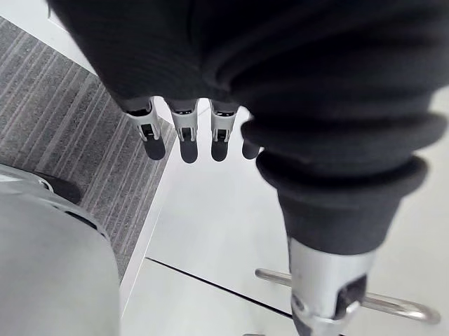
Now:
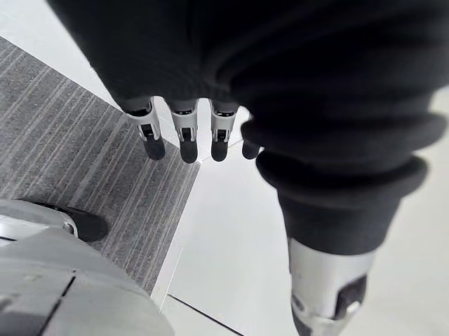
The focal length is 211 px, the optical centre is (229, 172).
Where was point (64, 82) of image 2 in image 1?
[21, 36]
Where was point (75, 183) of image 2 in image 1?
[41, 147]
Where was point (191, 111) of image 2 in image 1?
on the gripper
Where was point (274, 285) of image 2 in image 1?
[241, 238]
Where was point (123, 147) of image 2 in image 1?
[92, 110]
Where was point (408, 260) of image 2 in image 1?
hidden
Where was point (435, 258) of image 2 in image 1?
hidden
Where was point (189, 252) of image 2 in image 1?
[165, 217]
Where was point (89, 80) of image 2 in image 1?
[49, 33]
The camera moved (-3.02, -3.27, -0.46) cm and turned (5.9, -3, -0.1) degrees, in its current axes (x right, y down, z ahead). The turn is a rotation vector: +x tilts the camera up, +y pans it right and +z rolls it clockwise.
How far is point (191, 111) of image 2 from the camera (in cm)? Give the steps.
Same point in image 1: it moves with the camera, so can't triangulate
Depth by eye ≈ 15.0 cm
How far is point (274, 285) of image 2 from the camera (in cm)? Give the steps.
Same point in image 1: (241, 238)
Lens distortion: small
With the camera's turn undone = (241, 238) rotated by (-5.9, 3, 0.1) degrees = (253, 263)
Disparity in y = 263 − 285 = -22 px
Pixels from centre = 263 − 172 = 91 px
Depth = (focal length × move down − pixels from centre × move ahead) / disparity = (211 × (-3.27) − 91 × (-0.46)) / (-22) = (-689.97 − (-41.86)) / (-22) = -648.11 / (-22) = 29.5 cm
